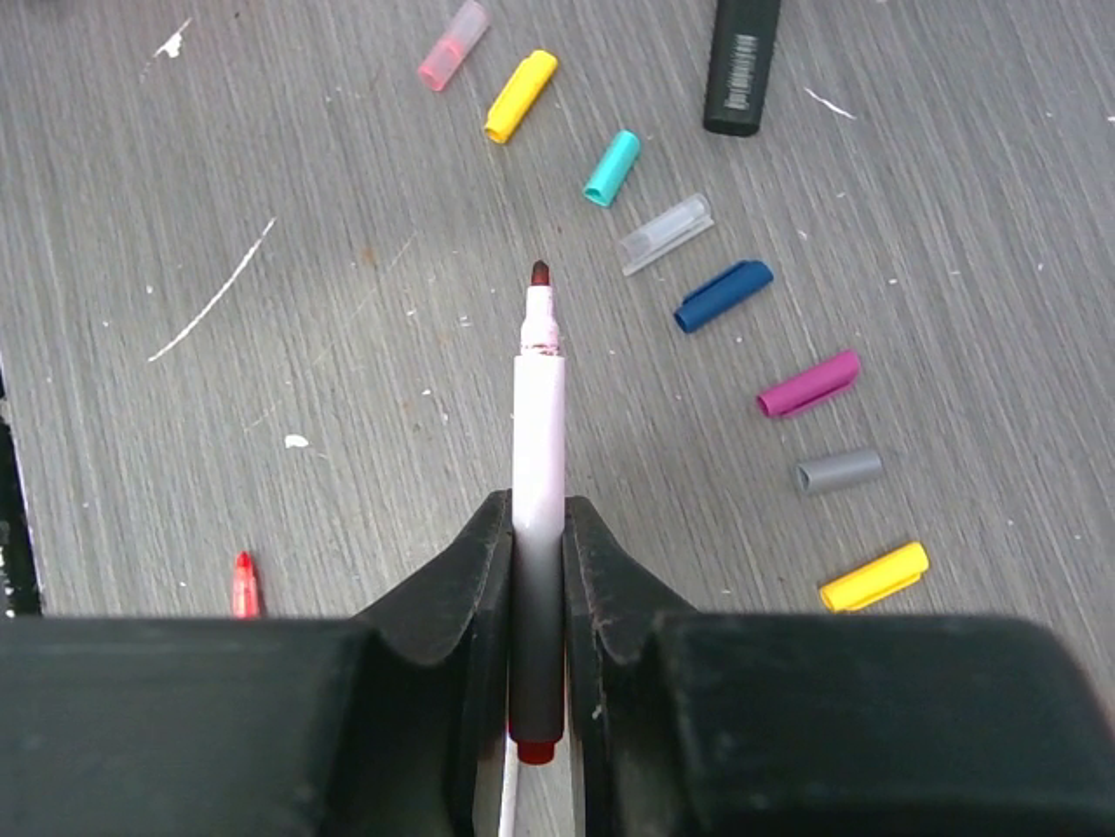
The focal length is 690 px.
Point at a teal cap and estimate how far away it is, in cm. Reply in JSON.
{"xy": [621, 156], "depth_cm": 28.4}
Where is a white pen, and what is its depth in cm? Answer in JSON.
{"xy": [535, 714], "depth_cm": 10.9}
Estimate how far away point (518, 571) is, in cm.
11.5
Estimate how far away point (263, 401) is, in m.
0.28
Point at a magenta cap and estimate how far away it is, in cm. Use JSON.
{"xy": [810, 387], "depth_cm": 27.2}
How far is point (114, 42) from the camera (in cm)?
30.4
